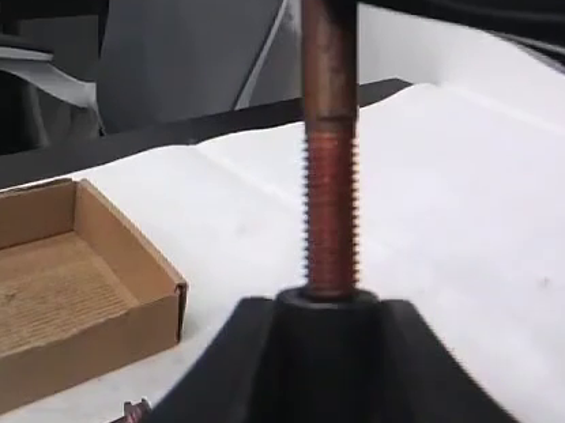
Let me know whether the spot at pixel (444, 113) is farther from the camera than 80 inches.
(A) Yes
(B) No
(B)
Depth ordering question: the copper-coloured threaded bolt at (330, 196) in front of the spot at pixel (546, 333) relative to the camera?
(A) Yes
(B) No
(A)
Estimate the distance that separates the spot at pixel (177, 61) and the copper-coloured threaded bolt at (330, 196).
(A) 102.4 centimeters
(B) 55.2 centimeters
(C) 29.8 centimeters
(A)
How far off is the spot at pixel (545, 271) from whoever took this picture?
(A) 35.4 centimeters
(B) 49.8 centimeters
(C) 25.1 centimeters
(B)
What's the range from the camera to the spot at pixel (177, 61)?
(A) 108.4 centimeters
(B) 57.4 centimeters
(A)
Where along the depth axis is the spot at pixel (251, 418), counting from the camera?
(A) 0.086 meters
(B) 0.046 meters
(A)
